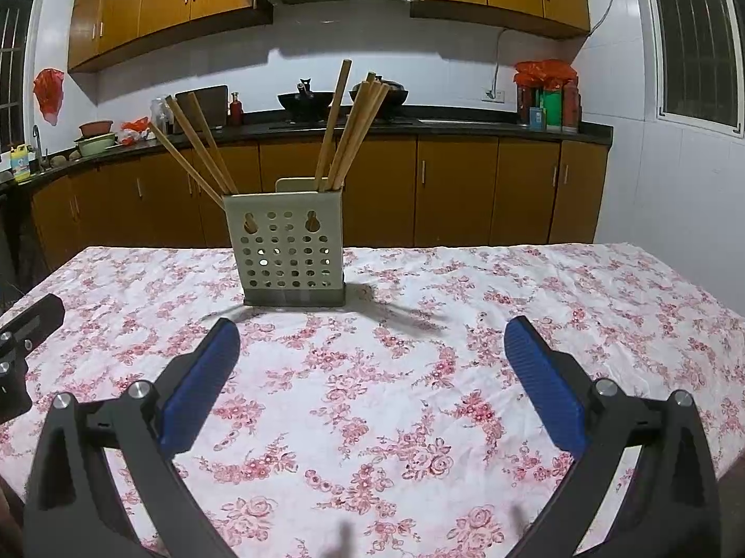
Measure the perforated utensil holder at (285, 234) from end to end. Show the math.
Physical span ≈ 15.5 cm
Edges: (281, 179), (286, 305)
Apparent span = √((286 - 281)² + (305 - 179)²) = 126 px
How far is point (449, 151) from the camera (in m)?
1.485
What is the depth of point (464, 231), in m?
1.643
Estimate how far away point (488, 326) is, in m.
0.336
